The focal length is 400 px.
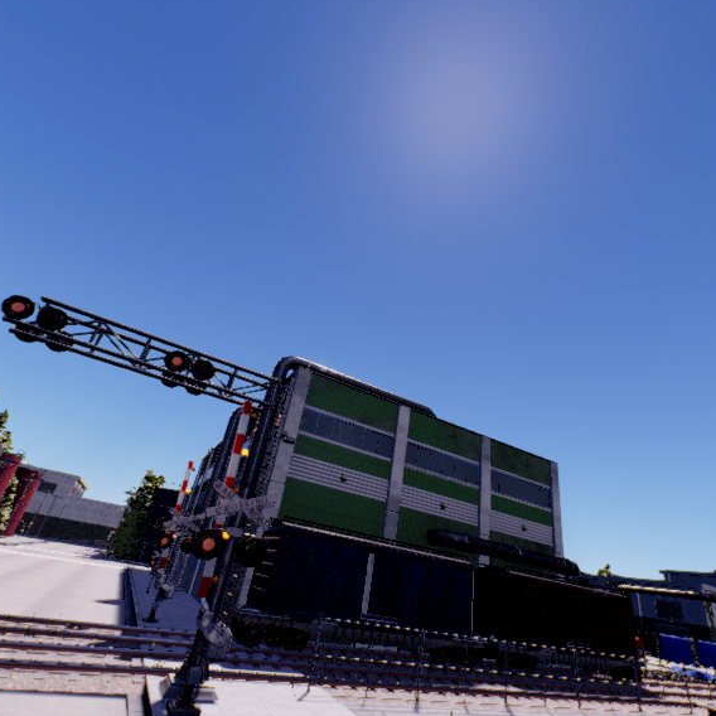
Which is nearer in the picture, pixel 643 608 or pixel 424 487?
pixel 424 487

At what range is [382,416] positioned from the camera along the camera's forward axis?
94.1ft

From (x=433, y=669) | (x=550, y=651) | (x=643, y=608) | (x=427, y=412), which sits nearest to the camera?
(x=433, y=669)

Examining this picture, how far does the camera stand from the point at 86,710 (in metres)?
9.12

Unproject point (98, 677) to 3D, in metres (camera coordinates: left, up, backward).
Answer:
(6.90, -8.65, -10.69)

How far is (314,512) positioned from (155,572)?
15.4 meters

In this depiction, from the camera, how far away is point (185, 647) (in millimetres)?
15218

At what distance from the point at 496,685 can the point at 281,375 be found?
65.6ft

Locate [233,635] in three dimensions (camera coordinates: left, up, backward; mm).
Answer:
(5435, -12419, -17524)

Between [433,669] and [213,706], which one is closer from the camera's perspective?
[213,706]

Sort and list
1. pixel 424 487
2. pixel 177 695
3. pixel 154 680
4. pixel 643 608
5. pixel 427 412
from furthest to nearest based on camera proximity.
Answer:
pixel 643 608 > pixel 427 412 > pixel 424 487 > pixel 154 680 > pixel 177 695

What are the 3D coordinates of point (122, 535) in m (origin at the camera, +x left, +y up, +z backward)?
(38.13, -29.52, -65.70)

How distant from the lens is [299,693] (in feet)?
39.0

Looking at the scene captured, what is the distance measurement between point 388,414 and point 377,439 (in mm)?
2111

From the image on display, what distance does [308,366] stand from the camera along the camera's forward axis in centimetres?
2817

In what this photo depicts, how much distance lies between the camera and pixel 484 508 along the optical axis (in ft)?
97.4

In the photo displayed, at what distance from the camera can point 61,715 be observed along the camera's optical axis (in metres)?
8.68

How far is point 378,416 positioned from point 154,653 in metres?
18.2

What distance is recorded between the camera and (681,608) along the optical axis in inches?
2448

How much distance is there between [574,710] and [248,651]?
1361 cm

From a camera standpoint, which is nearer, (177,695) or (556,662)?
(177,695)

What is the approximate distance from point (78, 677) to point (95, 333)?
30.3 ft

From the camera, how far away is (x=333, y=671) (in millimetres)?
15211
